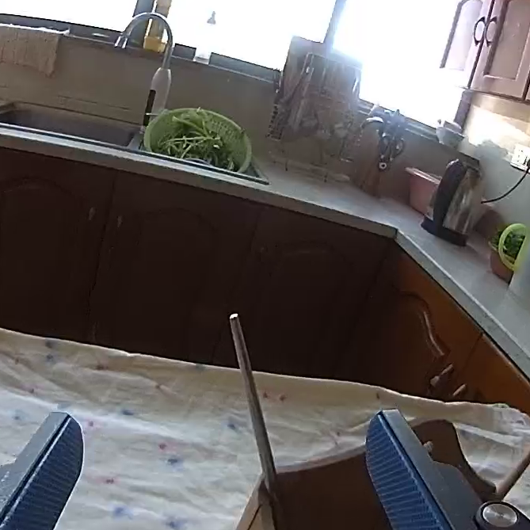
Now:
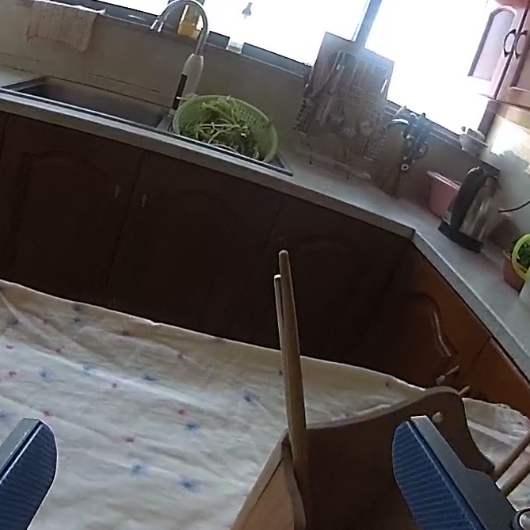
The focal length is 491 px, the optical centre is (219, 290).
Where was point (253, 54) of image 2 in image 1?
[221, 63]
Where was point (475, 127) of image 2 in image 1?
[451, 119]
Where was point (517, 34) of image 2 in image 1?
[487, 21]
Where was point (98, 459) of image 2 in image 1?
[77, 504]
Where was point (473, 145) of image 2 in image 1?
[450, 137]
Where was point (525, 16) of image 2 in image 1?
[493, 2]
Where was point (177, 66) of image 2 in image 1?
[145, 81]
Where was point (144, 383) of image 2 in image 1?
[122, 418]
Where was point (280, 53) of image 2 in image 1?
[249, 60]
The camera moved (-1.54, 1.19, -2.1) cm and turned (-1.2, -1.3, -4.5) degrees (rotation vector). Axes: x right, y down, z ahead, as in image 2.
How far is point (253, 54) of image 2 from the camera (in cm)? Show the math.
Same point in image 1: (221, 63)
Lens distortion: too large to triangulate
Depth by eye ≈ 159.8 cm
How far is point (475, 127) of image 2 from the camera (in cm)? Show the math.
Same point in image 1: (451, 119)
Lens distortion: too large to triangulate
Depth by eye ≈ 177.5 cm
